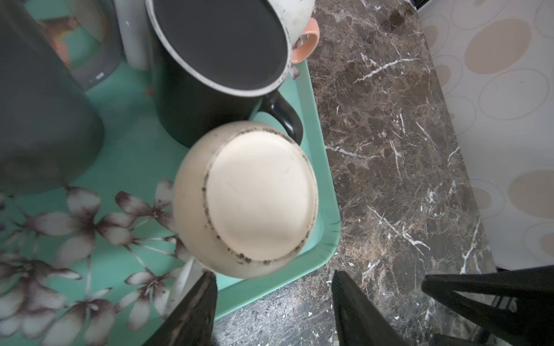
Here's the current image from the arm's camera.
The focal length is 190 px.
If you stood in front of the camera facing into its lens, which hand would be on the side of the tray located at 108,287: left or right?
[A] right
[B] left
A
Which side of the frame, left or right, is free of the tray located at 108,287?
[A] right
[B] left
A
